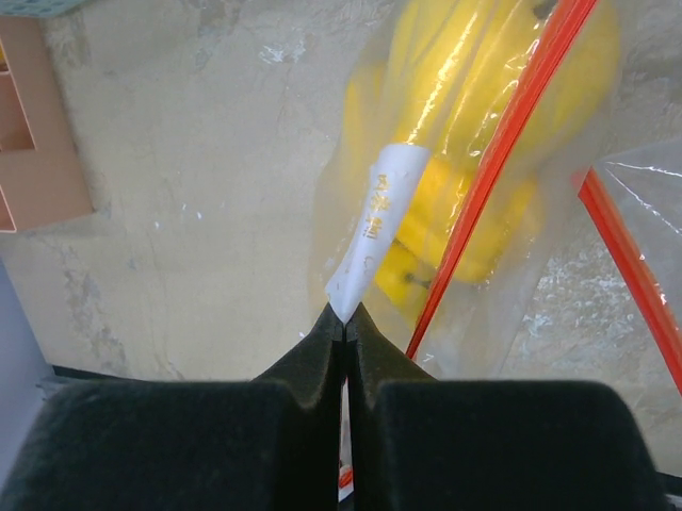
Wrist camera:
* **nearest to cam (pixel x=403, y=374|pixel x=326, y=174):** Pixel x=403, y=374
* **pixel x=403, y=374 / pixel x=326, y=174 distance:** 28.7 centimetres
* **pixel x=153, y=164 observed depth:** 44.7 centimetres
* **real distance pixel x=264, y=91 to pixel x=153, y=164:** 17.0 centimetres
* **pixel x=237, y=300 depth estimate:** 45.9 centimetres
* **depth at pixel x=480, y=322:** 31.9 centimetres
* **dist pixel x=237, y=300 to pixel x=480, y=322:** 26.3 centimetres
